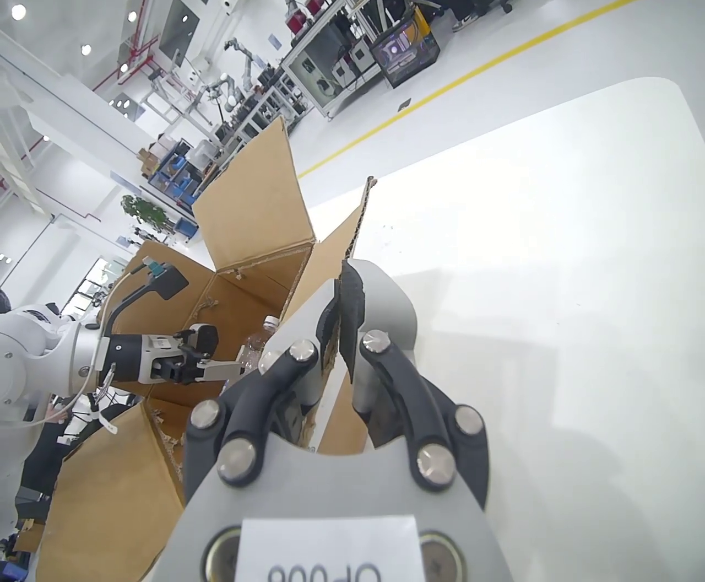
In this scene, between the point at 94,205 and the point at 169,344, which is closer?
the point at 169,344

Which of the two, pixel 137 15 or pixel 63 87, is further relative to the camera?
pixel 137 15

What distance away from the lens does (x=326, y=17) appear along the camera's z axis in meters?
2.597

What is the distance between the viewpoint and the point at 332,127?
3.259 meters

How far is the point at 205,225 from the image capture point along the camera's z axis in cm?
43.2

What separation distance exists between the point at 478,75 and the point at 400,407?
225.2cm

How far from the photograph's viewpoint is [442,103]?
5.742 feet

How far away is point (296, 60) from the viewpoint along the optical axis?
10.197 feet

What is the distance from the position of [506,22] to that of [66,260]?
25.994ft

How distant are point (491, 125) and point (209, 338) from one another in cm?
161.6

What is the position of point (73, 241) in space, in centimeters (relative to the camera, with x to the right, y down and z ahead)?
(-567.1, -84.7, 534.4)

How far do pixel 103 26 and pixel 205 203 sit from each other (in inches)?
278.93

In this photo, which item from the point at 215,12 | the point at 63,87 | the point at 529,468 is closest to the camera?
the point at 529,468

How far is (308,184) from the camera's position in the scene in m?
2.805

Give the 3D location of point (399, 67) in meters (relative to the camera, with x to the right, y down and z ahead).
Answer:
(0.537, -1.965, 2.330)

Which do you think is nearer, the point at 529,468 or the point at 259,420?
the point at 259,420

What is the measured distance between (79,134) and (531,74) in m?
6.254

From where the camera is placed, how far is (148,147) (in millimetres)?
4763

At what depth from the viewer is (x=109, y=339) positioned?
11.05 inches

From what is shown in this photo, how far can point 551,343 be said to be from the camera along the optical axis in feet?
0.704

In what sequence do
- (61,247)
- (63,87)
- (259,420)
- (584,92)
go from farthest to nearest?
(61,247), (63,87), (584,92), (259,420)

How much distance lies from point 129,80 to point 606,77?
774.0 centimetres

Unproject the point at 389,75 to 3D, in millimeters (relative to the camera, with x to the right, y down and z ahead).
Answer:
(460, -1956, 2419)
